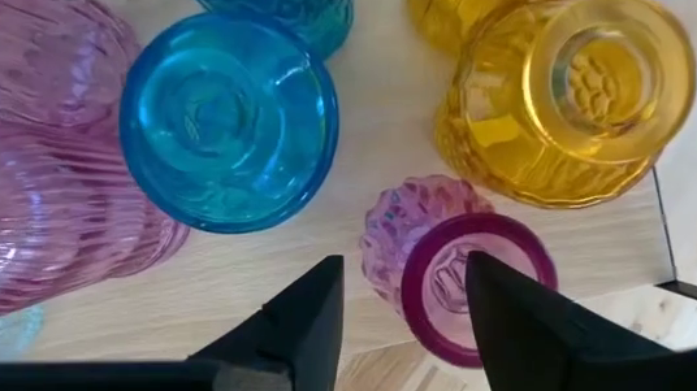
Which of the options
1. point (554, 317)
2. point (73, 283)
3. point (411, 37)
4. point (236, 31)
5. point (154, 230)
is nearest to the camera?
point (554, 317)

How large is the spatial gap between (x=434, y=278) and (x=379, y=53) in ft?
0.46

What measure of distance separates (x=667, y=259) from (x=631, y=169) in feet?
0.41

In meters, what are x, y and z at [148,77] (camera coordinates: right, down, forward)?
(-0.054, -0.032, 0.116)

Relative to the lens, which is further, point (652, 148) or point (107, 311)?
point (107, 311)

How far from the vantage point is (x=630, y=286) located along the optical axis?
0.21 metres

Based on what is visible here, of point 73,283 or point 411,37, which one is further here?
point 411,37

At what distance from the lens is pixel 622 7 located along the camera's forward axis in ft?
0.35

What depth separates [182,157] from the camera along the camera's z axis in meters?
0.12

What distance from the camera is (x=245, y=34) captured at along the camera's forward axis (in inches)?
4.78

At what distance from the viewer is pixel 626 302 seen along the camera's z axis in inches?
9.86

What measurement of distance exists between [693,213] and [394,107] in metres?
0.20

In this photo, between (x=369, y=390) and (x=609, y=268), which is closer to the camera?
(x=609, y=268)

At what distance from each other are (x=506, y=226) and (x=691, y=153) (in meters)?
0.23

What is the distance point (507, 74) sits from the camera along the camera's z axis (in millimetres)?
118

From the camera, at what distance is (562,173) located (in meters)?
0.12

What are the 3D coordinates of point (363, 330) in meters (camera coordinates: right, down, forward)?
(0.008, 0.068, 0.212)

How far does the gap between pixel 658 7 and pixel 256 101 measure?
111 millimetres

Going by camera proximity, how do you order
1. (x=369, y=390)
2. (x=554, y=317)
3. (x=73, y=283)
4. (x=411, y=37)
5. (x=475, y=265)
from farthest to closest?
(x=369, y=390) → (x=411, y=37) → (x=73, y=283) → (x=475, y=265) → (x=554, y=317)

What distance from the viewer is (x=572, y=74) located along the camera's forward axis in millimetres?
109

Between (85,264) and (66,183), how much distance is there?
0.101 feet

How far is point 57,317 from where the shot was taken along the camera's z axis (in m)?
0.22

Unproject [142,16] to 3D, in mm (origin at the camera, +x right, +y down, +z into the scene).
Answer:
(-123, -107, 256)
